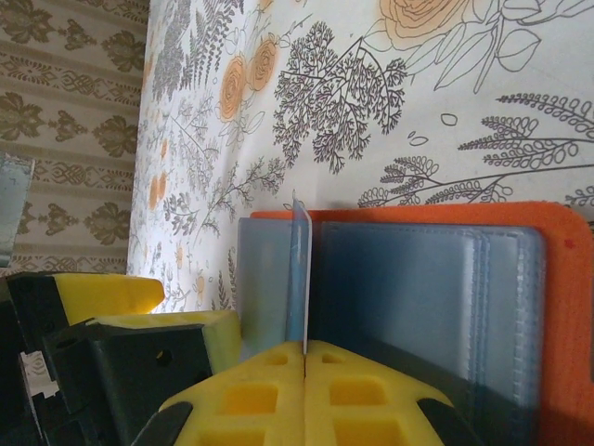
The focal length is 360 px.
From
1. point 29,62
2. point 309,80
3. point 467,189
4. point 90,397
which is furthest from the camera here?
point 29,62

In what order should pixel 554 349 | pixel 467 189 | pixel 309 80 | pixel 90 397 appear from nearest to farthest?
pixel 554 349 → pixel 467 189 → pixel 90 397 → pixel 309 80

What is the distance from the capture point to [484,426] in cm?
6.9

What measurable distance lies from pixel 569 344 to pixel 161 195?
35.8 cm

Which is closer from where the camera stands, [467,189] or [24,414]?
[467,189]

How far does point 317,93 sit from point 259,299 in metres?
0.088

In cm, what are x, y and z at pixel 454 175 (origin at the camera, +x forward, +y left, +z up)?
(9.2, -3.9, 1.2)

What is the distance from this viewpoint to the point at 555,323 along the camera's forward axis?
6.3 cm

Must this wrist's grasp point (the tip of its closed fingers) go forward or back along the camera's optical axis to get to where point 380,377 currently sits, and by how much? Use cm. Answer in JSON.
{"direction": "back", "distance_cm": 2.2}

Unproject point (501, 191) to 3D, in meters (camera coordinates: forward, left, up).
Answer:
(0.082, -0.046, 0.007)

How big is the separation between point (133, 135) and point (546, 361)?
64.3 cm

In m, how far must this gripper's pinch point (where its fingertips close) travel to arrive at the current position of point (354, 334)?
0.017

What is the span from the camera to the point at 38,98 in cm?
52.6

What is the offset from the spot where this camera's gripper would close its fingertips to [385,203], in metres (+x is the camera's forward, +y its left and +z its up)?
(0.018, -0.025, 0.042)

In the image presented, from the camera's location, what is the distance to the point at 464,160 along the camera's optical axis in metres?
0.090

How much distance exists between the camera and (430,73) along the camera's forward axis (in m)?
0.101

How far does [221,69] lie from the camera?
0.804 feet

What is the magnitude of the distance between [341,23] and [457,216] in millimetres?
95

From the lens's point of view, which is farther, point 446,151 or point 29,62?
point 29,62

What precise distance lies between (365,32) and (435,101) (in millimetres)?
45

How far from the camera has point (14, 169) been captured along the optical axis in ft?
0.422

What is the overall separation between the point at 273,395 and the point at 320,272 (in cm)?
5.1

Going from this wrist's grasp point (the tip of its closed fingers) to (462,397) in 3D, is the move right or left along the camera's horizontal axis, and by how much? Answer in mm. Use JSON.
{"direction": "right", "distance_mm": 32}

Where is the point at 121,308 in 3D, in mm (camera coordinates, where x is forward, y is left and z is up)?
(227, 113, -54)

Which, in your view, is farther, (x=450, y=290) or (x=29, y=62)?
(x=29, y=62)

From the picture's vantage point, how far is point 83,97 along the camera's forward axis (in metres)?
0.557

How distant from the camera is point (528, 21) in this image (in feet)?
0.261
